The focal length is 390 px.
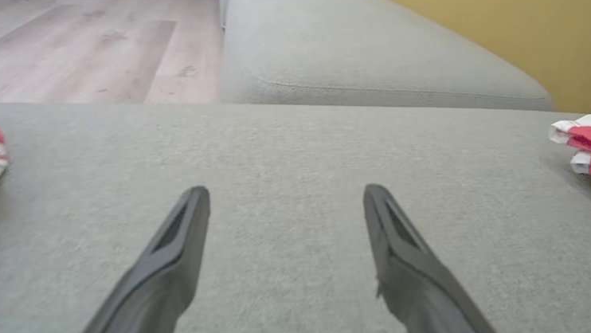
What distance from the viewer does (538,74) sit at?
0.786m

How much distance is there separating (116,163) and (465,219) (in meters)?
0.232

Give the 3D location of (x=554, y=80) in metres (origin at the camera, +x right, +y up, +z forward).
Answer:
(0.496, 0.166, 0.748)

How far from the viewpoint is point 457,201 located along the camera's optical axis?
0.262 m

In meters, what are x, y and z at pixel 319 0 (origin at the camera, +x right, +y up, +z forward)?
(0.063, 0.435, 1.018)

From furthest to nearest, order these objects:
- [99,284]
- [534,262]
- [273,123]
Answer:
1. [273,123]
2. [534,262]
3. [99,284]

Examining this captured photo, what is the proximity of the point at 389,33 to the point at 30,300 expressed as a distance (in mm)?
743

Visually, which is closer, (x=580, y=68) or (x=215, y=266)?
(x=215, y=266)

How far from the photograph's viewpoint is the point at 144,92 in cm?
130.4

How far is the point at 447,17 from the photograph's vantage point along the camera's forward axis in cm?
110.0

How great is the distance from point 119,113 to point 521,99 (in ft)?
2.008

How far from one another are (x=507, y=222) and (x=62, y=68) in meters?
1.608

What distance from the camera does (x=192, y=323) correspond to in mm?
168

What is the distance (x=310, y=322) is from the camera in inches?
6.87

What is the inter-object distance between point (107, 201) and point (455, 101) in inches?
21.63

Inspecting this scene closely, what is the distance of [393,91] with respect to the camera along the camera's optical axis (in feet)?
1.970

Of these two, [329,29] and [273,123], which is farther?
[329,29]

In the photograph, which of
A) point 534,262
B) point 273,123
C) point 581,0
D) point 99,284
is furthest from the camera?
point 581,0

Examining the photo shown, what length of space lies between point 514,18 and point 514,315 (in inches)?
33.78

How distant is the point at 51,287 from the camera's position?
0.175 metres

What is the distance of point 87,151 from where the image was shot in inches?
10.90

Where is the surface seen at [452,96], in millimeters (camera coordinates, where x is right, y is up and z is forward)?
(247, 110, 617)

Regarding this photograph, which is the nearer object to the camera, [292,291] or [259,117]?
[292,291]
